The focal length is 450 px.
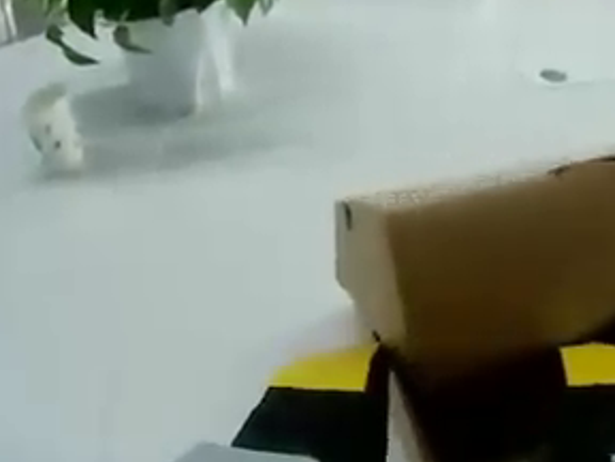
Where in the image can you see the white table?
(73,334)

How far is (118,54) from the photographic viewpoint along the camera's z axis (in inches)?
29.40

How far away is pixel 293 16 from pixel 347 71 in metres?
0.292

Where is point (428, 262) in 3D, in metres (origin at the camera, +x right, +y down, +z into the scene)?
(0.025, 0.007, 0.091)

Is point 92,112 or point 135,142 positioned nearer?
point 135,142

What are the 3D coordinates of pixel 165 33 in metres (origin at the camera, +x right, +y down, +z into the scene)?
(-0.168, -0.200, 0.449)

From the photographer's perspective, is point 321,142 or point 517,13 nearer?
point 321,142

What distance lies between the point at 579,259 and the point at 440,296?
35mm

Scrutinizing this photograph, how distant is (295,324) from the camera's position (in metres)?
0.301

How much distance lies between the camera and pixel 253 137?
0.475m

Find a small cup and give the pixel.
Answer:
(58, 127)

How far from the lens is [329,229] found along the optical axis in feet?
1.183

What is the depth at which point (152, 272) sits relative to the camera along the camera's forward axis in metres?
0.351

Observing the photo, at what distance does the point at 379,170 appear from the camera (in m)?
0.408

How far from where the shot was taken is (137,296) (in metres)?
0.335

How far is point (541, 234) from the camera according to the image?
90 mm

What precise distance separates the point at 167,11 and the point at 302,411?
1.429 feet

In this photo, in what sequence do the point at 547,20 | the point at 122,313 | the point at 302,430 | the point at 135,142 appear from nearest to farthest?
the point at 302,430 < the point at 122,313 < the point at 135,142 < the point at 547,20

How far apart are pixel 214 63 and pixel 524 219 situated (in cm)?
48.8
